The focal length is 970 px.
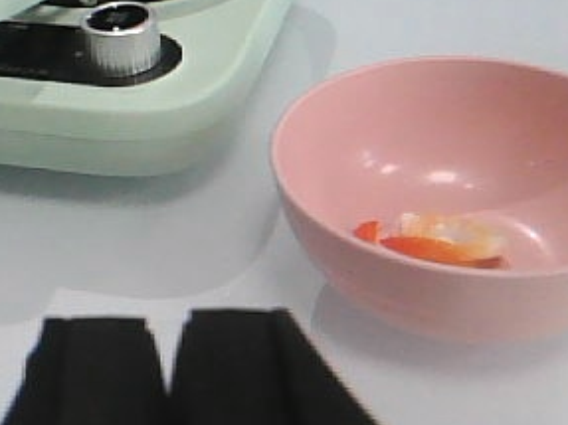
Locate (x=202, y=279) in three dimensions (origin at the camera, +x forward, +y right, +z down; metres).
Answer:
(0.382, -0.031, 0.026)

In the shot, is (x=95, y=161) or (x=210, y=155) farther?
(x=210, y=155)

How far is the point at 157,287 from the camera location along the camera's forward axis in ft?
1.241

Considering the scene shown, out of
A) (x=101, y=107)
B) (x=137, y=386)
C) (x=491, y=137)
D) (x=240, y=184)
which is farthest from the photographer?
(x=240, y=184)

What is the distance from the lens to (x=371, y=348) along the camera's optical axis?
354 millimetres

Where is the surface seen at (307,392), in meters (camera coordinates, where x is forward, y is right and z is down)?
(0.097, 0.002, 0.017)

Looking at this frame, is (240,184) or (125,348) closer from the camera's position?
(125,348)

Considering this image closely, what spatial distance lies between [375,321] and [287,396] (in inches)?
10.56

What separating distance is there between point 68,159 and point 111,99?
1.36 inches

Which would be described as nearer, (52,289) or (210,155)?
(52,289)

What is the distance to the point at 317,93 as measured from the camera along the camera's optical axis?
0.375m

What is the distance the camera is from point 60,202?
1.384 ft

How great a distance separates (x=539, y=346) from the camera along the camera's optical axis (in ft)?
1.163

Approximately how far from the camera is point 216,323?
113 mm

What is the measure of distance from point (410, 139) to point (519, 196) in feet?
0.150

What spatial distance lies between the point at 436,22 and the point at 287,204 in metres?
0.262

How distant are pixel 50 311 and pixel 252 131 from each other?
0.472ft

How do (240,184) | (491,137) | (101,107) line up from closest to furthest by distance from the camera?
(101,107) < (491,137) < (240,184)

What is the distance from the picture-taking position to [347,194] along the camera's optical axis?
386mm

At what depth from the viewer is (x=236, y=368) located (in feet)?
0.342

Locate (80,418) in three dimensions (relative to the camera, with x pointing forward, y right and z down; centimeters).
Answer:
(9.2, -1.9, 1.9)

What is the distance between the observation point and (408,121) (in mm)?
397

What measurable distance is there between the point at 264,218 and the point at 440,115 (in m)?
0.082
